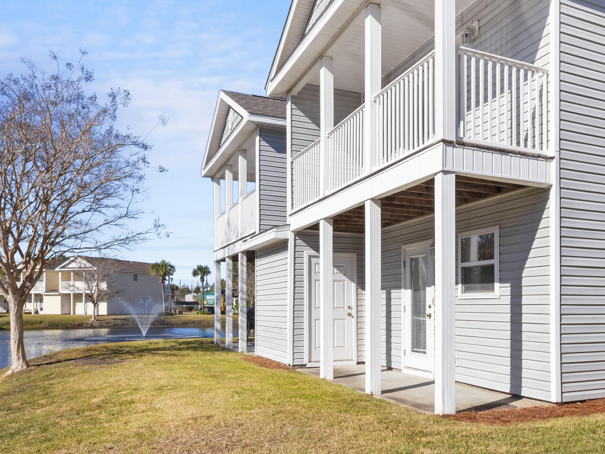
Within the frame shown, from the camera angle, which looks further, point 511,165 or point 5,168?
point 5,168

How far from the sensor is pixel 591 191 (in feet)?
25.3

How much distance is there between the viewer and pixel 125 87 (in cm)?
1829

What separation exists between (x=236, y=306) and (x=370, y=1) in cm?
2583

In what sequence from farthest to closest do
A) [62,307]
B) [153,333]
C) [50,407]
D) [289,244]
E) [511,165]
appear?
[62,307] → [153,333] → [289,244] → [50,407] → [511,165]

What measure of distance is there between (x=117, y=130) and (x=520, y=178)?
13.4 meters

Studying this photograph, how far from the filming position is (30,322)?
47916 mm

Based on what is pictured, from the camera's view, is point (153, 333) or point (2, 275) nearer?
point (2, 275)

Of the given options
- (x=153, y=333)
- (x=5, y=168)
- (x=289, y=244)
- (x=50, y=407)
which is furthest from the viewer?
(x=153, y=333)

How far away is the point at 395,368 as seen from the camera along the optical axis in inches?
473

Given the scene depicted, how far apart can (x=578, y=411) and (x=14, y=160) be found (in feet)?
48.6

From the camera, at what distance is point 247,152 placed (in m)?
17.8

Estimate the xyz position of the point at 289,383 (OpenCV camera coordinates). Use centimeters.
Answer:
(-19, 257, 1041)

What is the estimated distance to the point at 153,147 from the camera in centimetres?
1848

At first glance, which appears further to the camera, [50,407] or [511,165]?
[50,407]

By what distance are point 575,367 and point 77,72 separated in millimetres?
15012

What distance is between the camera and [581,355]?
24.3 ft

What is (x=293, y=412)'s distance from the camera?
25.5 feet

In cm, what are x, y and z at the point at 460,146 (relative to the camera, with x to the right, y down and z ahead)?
(185, -94, 714)

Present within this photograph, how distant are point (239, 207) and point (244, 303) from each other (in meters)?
2.70

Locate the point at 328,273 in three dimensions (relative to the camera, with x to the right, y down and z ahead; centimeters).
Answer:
(47, 78, 1049)

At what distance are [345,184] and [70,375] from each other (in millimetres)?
8386

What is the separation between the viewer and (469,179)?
8.22 m
